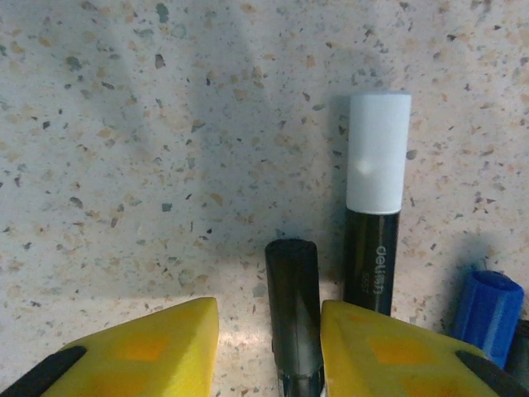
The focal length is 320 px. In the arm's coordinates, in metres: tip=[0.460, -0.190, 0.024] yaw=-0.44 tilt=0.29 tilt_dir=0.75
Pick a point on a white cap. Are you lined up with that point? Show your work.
White cap: pixel (378, 154)
Spot straight below the gripper: (268, 316)
Offset right in the picture ≈ 0.028 m
Offset up in the picture ≈ 0.046 m
Picture right, in the arm's axes = (cos(yaw), sin(yaw)) = (cos(-0.44), sin(-0.44)) = (0.905, -0.426)
Picture up, in the arm's axes = (-sin(yaw), cos(yaw)) = (0.426, 0.905)
Move = offset right × picture right + offset up × picture up = 0.028 × (0.905, -0.426) + 0.046 × (0.426, 0.905) = (0.045, 0.030) m
Goal = tip + move = (0.460, -0.190) + (0.045, 0.030) = (0.505, -0.160) m
Distance to move = √(0.045² + 0.030²) = 0.054 m
Lined up (within 0.02 m)? 0.054 ≥ 0.02, so no
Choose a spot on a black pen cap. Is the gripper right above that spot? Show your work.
Black pen cap: pixel (293, 290)
Spot straight below the gripper: (268, 316)
Offset right in the picture ≈ 0.006 m
Offset up in the picture ≈ 0.010 m
Picture right, in the arm's axes = (cos(yaw), sin(yaw)) = (cos(-0.44), sin(-0.44)) = (0.905, -0.426)
Picture up, in the arm's axes = (-sin(yaw), cos(yaw)) = (0.426, 0.905)
Move = offset right × picture right + offset up × picture up = 0.006 × (0.905, -0.426) + 0.010 × (0.426, 0.905) = (0.010, 0.006) m
Goal = tip + move = (0.460, -0.190) + (0.010, 0.006) = (0.470, -0.184) m
Distance to move = √(0.010² + 0.006²) = 0.012 m
Lined up (within 0.02 m)? 0.012 < 0.02, so yes
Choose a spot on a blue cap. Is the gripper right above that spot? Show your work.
Blue cap: pixel (487, 307)
Spot straight below the gripper: (268, 316)
Offset right in the picture ≈ 0.064 m
Offset up in the picture ≈ 0.002 m
Picture right, in the arm's axes = (cos(yaw), sin(yaw)) = (cos(-0.44), sin(-0.44)) = (0.905, -0.426)
Picture up, in the arm's axes = (-sin(yaw), cos(yaw)) = (0.426, 0.905)
Move = offset right × picture right + offset up × picture up = 0.064 × (0.905, -0.426) + 0.002 × (0.426, 0.905) = (0.059, -0.025) m
Goal = tip + move = (0.460, -0.190) + (0.059, -0.025) = (0.519, -0.215) m
Distance to move = √(0.059² + (-0.025)²) = 0.064 m
Lined up (within 0.02 m)? 0.064 ≥ 0.02, so no
